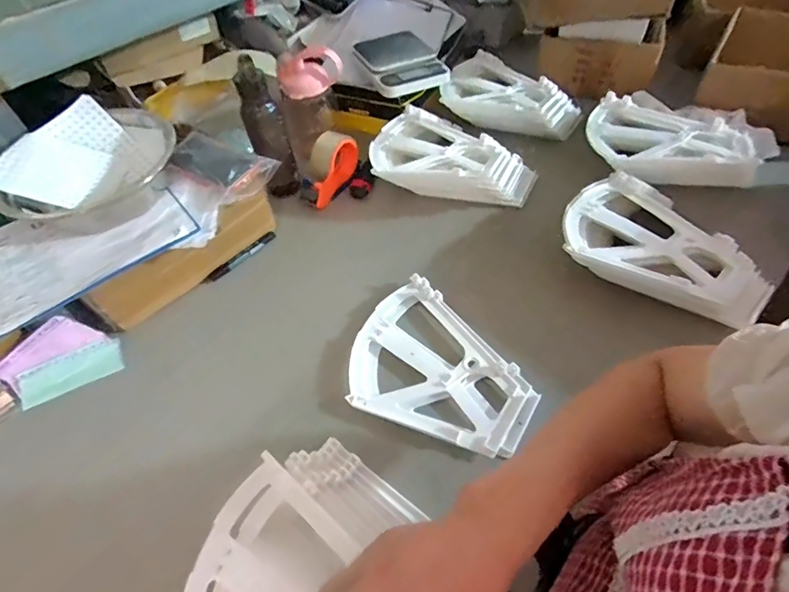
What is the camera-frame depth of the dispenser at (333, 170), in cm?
85.5
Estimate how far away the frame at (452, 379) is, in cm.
62.1
